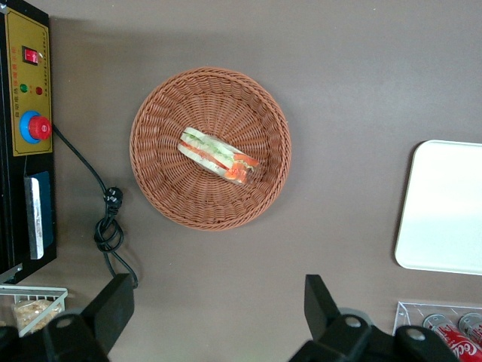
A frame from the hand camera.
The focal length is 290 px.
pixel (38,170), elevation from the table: 5.3 cm.
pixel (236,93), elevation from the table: 2.9 cm.
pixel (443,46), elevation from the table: 0.0 cm.
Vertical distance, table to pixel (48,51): 1.6 cm.
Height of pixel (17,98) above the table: 9.3 cm.
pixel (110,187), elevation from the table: 1.9 cm.
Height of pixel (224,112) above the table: 1.7 cm.
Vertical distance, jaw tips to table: 43.0 cm.
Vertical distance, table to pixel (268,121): 3.0 cm.
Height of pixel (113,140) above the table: 0.0 cm.
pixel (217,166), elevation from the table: 11.8 cm.
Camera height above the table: 58.0 cm.
